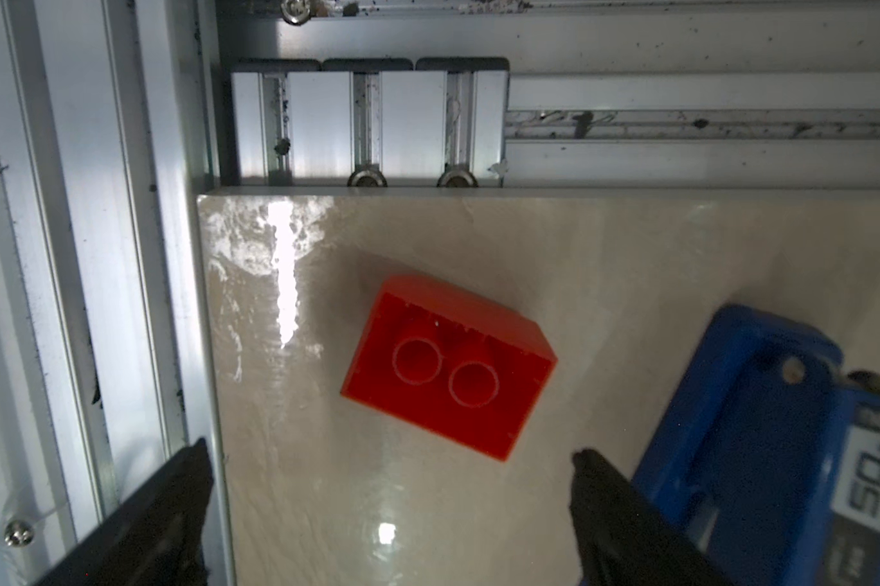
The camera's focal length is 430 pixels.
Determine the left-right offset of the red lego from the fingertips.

My estimate is 0.7 inches to the right.

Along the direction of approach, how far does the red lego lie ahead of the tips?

Roughly 1.0 inches ahead of the tips.

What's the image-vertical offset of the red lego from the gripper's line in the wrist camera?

Offset is 0.3 inches up.

